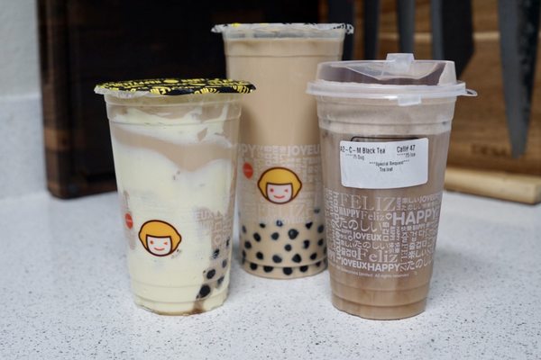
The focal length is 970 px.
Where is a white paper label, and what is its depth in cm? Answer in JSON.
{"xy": [384, 164], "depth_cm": 57.3}
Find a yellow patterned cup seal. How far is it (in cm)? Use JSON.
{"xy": [171, 86], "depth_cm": 57.9}
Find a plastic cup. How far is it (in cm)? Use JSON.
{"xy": [383, 176], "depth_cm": 57.5}
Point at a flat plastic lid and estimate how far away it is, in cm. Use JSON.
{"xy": [388, 79], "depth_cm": 57.9}
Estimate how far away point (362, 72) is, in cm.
58.4
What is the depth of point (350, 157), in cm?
58.0
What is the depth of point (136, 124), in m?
0.586
